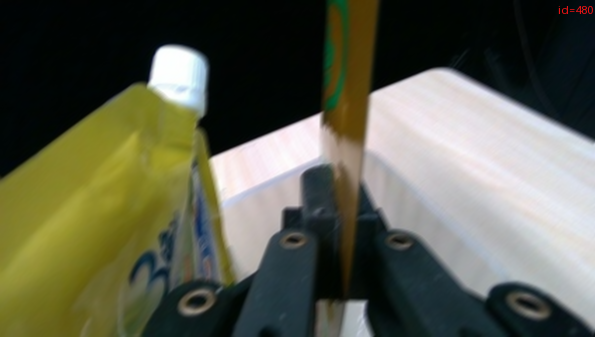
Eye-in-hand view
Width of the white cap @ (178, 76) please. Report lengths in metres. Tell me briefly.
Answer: The white cap @ (178, 76) measures 0.020 metres across.
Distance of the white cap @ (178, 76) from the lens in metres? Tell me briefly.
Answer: Along the camera's viewing axis, the white cap @ (178, 76) is 0.107 metres out.
